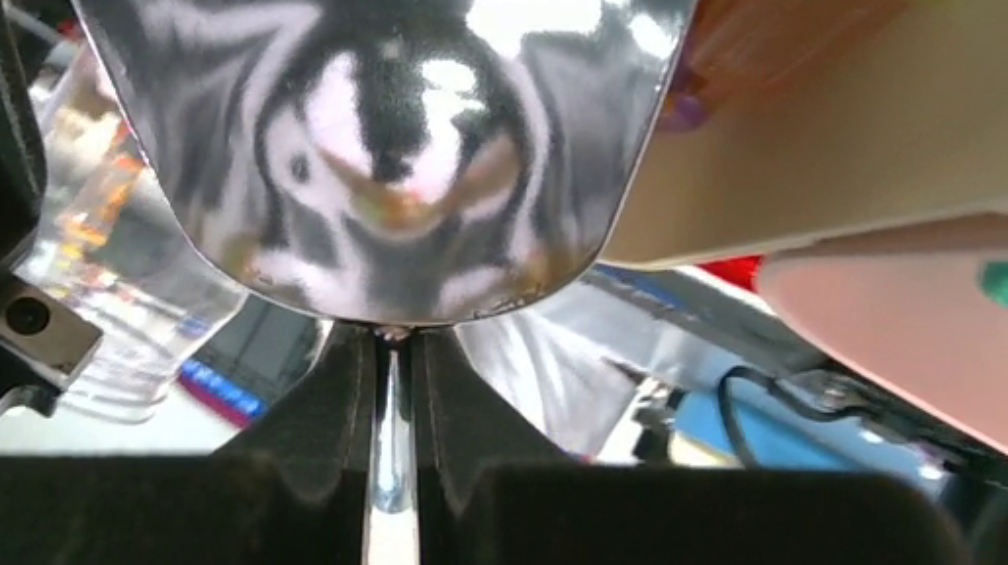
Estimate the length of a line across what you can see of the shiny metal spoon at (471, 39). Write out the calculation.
Physical size ≈ 6.5 cm
Opposite edges: (92, 39), (680, 39)
Size in pixels = 680 - 92 = 588 px
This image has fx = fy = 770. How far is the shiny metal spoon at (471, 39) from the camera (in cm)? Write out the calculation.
Depth = focal length * physical size / size in pixels = 770 * 6.5 / 588 = 8.5 cm
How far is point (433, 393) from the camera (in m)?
0.10
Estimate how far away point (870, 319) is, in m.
0.12
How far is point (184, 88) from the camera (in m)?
0.09
